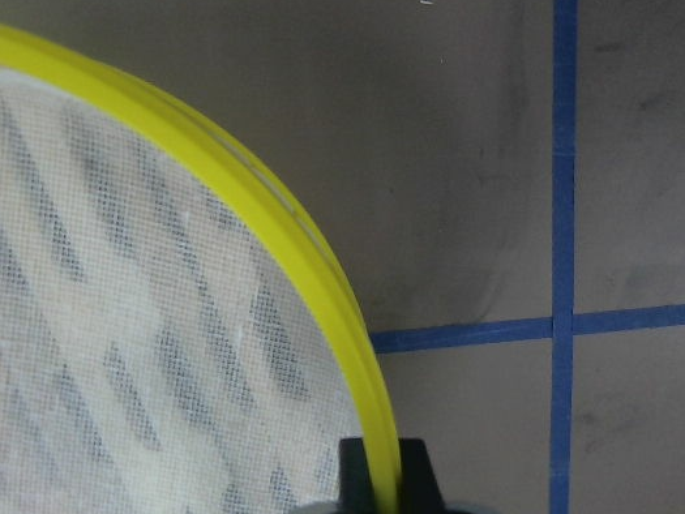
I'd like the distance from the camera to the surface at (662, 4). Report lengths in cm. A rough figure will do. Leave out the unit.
25
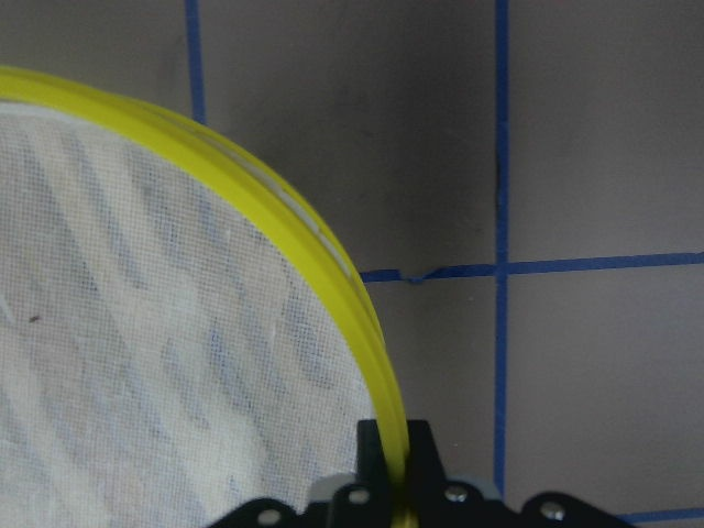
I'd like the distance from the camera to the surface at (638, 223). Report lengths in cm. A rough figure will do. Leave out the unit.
42
